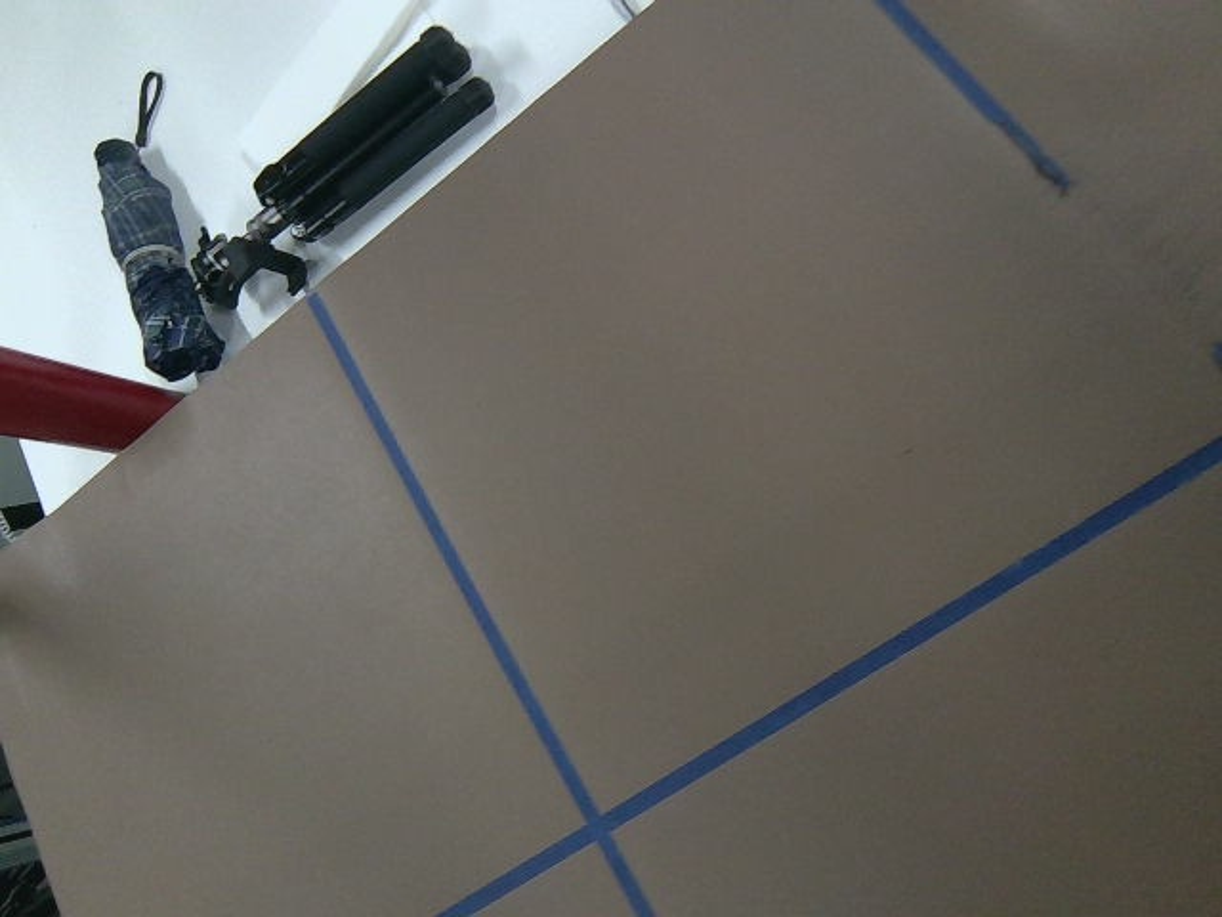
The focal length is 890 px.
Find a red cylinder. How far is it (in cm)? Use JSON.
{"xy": [52, 402], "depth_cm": 65.7}
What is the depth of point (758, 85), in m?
0.525
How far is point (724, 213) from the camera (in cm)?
52.3
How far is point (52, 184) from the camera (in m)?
0.891
